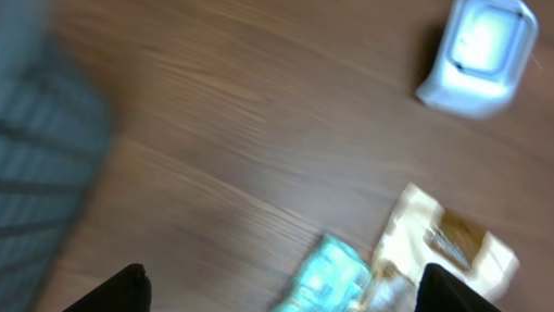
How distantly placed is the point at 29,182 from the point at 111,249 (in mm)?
176

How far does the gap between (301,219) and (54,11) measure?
0.417m

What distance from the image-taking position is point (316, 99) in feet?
1.537

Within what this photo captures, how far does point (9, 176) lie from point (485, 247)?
1.691 ft

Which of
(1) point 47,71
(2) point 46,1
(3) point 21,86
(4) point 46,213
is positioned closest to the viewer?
(3) point 21,86

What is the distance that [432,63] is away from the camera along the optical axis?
492mm

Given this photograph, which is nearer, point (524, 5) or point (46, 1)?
point (524, 5)

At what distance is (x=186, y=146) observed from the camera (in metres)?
0.441

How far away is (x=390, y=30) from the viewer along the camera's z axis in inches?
19.46

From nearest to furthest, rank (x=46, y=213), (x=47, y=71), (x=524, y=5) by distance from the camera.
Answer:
(x=47, y=71), (x=46, y=213), (x=524, y=5)

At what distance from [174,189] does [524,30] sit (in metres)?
0.456

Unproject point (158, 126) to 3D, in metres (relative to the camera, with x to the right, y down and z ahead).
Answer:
(-0.150, -0.037, 0.442)

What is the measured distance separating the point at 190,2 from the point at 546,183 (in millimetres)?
540

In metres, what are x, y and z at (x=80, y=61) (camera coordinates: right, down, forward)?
(-0.251, -0.121, 0.444)

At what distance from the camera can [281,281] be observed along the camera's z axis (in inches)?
16.87

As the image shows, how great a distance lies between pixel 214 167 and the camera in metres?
0.441

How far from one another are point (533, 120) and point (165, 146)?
0.501 m

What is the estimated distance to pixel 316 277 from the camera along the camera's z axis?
414 millimetres

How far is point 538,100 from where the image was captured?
0.501m

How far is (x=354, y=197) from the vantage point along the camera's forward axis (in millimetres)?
453

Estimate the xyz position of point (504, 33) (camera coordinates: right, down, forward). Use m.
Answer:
(0.265, -0.143, 0.417)

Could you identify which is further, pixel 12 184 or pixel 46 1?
pixel 46 1

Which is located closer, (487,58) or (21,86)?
(21,86)
